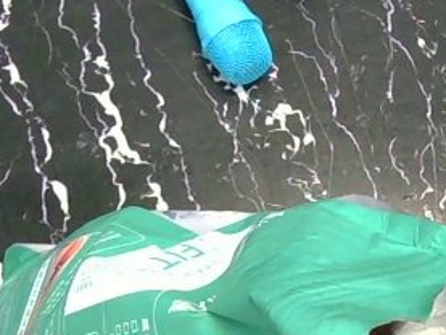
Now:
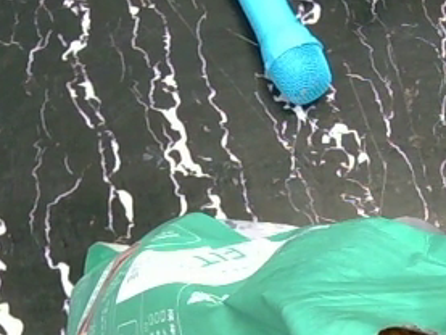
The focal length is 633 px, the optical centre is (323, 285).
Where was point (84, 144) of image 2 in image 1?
[12, 132]
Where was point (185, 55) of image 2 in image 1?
[117, 34]
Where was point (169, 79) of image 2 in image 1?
[101, 60]
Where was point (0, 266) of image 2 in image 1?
out of view
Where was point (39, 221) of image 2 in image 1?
out of view
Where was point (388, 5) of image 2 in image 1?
out of view
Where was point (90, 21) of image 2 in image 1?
out of view
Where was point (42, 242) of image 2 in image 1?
out of view
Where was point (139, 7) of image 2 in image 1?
out of view
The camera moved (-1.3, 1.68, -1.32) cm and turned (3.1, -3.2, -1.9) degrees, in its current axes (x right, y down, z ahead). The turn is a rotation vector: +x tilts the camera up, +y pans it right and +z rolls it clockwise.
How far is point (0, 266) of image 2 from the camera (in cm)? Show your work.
Match in image 1: out of view, so can't triangulate
Depth ≈ 48.4 cm
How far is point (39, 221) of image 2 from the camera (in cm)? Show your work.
Match in image 1: out of view, so can't triangulate
Depth ≈ 49.2 cm
